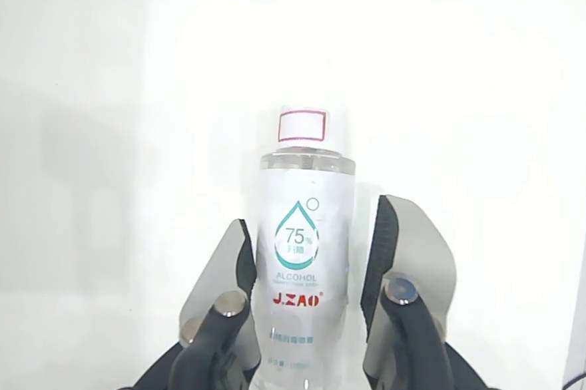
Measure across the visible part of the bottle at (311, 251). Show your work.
Actual size: about 3.3 cm
Edges: (256, 248), (348, 254)
Size in the image = sqrt((348 - 256)^2 + (254 - 248)^2) = 92 px
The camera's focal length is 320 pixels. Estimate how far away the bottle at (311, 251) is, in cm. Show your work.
Depth = focal length * actual size / size in the image = 320 * 3.3 / 92 = 11.5 cm
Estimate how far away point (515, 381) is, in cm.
17.0
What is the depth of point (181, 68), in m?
0.179
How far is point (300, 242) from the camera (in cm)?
11.0
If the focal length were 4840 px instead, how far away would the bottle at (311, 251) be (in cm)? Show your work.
Depth = focal length * actual size / size in the image = 4840 * 3.3 / 92 = 173.6 cm
